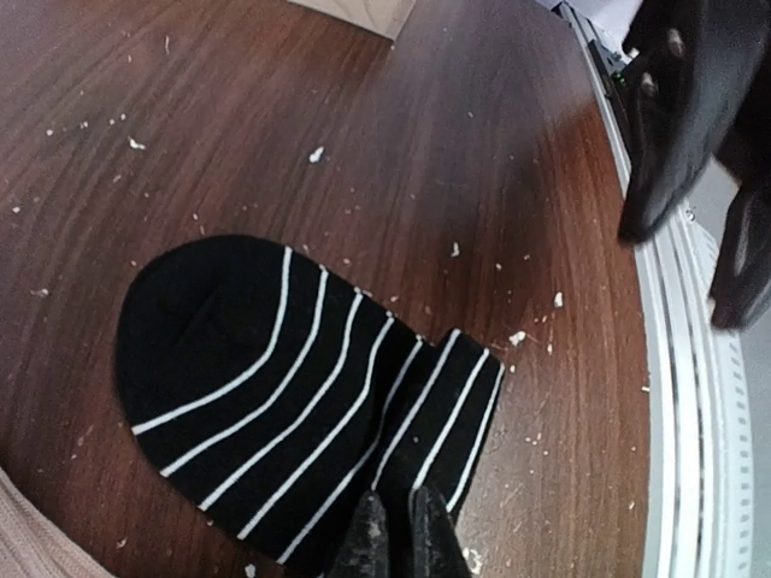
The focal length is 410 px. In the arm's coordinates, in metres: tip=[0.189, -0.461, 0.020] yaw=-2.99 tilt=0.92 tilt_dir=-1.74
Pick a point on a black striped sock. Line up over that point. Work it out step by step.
Black striped sock: pixel (280, 396)
Spot straight below the gripper: (400, 507)
Error right in the picture ≈ -0.030 m
Error up in the picture ≈ 0.028 m
Picture right, in the arm's axes = (cos(yaw), sin(yaw)) = (cos(-2.99), sin(-2.99)) = (-0.989, -0.151)
Picture up, in the arm's axes = (-sin(yaw), cos(yaw)) = (0.151, -0.989)
Move = error right × picture right + error up × picture up = -0.030 × (-0.989, -0.151) + 0.028 × (0.151, -0.989) = (0.034, -0.023) m
New position = tip + move = (0.189, -0.461) + (0.034, -0.023) = (0.223, -0.484) m
Distance to move = √(0.034² + (-0.023)²) = 0.041 m
Lined up before the move (within 0.02 m)? 0.041 ≥ 0.02, so no
